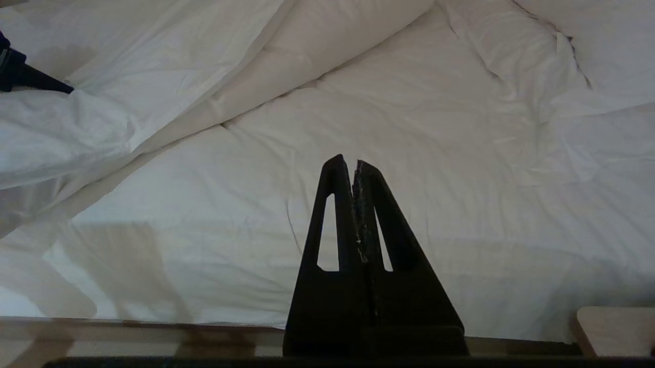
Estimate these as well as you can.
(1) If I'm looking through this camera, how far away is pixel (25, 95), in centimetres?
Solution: 37.6 cm
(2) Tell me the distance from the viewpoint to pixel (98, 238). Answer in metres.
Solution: 0.434 m
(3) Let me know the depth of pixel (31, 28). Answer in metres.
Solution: 0.556 m
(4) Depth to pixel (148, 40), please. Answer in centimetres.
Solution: 46.6 cm
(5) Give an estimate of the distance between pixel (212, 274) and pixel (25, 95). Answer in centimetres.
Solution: 29.8 cm
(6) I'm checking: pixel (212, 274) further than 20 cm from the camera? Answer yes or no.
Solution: Yes
